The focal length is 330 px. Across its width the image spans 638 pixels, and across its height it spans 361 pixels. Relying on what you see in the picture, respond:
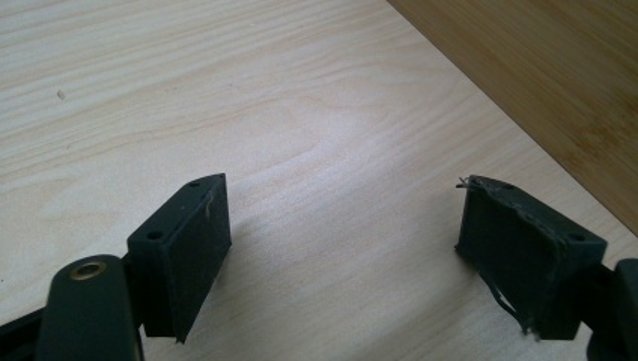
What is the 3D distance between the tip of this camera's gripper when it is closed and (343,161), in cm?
1.5

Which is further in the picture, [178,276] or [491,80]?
[491,80]

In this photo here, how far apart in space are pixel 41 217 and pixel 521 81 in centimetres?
17.0

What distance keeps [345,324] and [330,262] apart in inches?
0.70

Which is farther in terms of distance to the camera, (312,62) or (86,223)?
(312,62)

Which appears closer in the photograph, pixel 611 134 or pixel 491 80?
pixel 611 134

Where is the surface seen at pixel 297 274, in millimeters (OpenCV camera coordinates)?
(-7, 28, 98)

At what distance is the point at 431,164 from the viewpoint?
0.12 m

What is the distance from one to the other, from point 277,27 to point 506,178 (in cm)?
11.8

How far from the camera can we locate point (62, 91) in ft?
0.44

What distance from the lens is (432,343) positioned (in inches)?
3.47

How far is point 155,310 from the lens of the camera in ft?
0.21

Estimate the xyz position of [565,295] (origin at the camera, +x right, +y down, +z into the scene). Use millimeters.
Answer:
(48, 22, 63)

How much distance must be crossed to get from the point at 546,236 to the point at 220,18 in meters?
0.16

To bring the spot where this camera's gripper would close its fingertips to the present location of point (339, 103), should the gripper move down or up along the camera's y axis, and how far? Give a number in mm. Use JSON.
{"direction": "up", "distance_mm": 38}

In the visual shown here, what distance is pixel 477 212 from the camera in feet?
0.28

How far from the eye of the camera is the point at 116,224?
105 mm

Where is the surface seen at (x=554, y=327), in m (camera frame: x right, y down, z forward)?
(0.048, 0.030, 0.065)

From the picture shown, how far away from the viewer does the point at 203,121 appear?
0.414ft

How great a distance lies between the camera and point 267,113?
12.8 cm

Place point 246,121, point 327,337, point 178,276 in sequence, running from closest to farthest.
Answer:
point 178,276
point 327,337
point 246,121

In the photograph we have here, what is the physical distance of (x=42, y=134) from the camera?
0.12 metres

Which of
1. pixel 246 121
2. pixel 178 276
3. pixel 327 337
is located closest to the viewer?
pixel 178 276

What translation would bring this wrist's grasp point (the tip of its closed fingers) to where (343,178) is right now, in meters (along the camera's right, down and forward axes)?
(-0.001, -0.008, 0.000)

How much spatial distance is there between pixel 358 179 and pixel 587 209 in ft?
0.25

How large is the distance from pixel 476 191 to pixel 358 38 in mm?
97

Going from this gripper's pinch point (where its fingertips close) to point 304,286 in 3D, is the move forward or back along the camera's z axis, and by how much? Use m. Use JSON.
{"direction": "back", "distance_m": 0.018}
